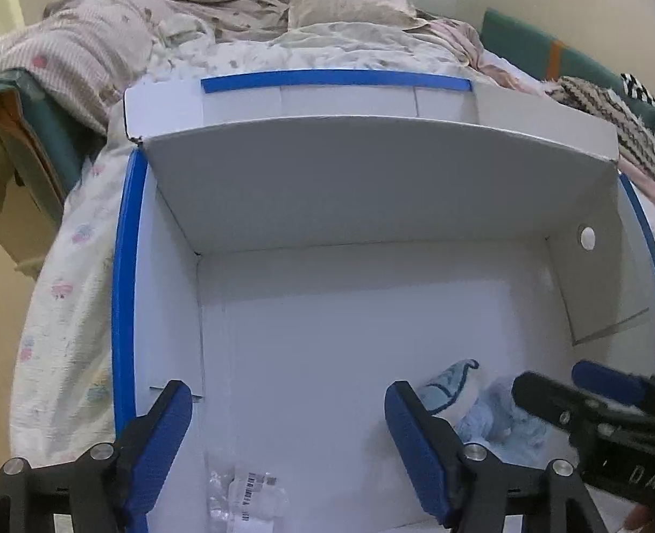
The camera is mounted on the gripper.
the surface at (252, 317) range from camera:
22.9 centimeters
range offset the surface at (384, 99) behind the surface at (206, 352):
14.5 centimeters
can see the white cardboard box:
Yep
